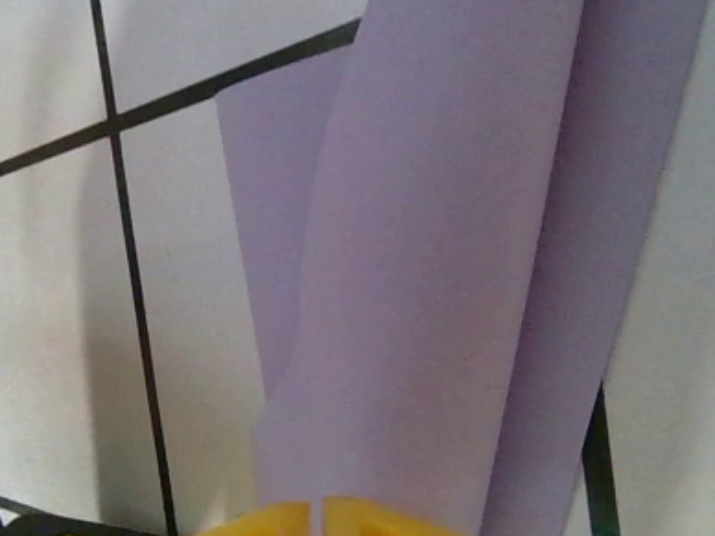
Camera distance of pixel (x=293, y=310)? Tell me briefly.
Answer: About 13.0 centimeters from the camera.
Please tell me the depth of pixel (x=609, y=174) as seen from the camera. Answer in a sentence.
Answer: It's roughly 9.4 centimeters from the lens.
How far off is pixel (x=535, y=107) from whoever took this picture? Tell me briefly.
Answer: Roughly 9.0 centimeters from the viewpoint.
